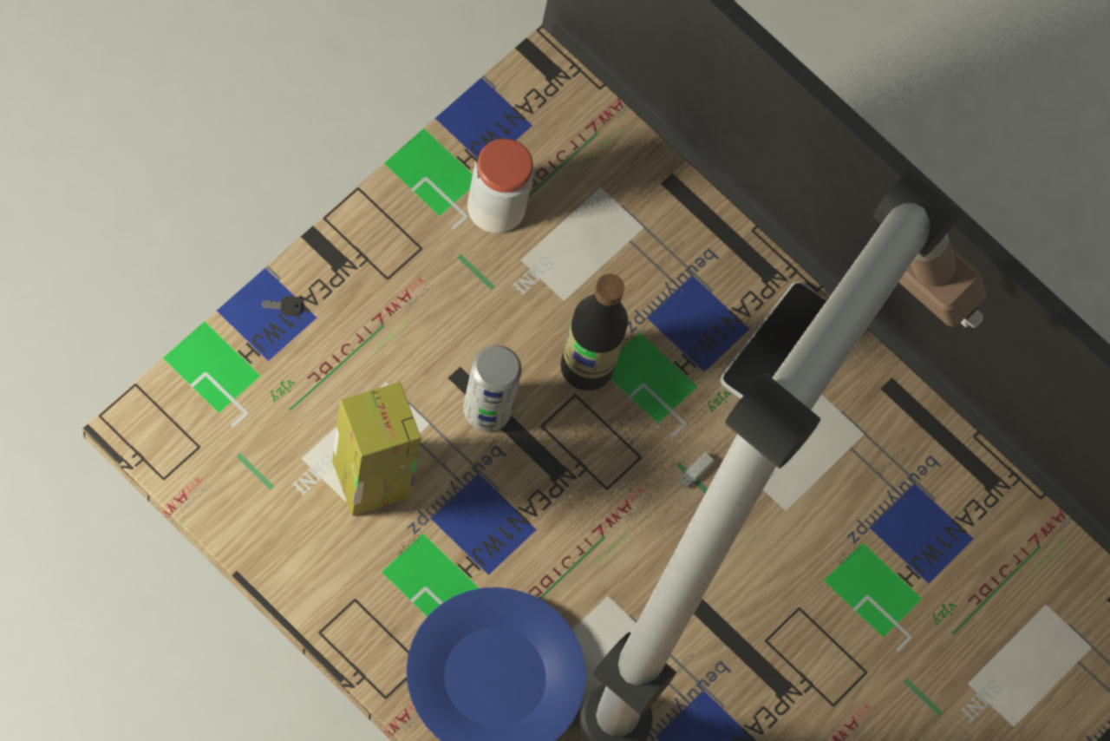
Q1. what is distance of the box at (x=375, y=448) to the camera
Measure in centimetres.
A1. 401

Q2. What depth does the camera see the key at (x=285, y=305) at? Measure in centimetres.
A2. 426

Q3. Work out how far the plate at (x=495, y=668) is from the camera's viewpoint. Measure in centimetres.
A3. 413

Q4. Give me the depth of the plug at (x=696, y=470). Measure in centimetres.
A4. 423

